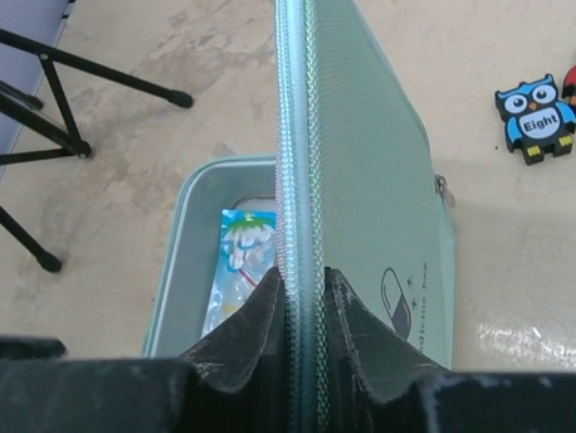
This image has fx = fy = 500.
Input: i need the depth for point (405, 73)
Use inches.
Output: 18.9 inches
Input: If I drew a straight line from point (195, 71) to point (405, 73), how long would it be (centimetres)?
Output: 26.0 centimetres
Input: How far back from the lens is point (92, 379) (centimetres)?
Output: 3.4 centimetres
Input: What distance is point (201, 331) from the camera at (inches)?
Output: 17.8 inches
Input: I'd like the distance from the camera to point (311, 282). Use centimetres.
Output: 11.4 centimetres
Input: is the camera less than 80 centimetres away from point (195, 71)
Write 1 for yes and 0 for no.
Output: 1
